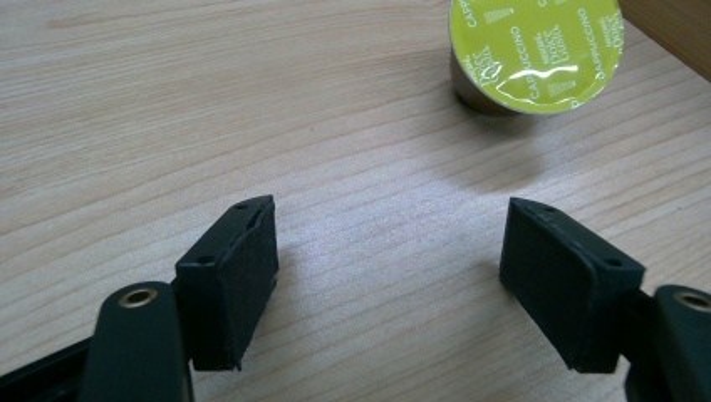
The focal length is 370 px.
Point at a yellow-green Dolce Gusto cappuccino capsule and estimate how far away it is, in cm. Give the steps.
Position in the image: (537, 47)
Endpoints: (453, 56), (619, 56)
Apparent span = 619 - 453 = 166 px
Real span ≈ 5.0 cm
Depth = focal length × real span / apparent span = 370 × 5.0 / 166 = 11.1 cm
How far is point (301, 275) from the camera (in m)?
0.107
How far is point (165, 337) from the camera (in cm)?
5.1
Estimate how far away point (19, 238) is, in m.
0.112
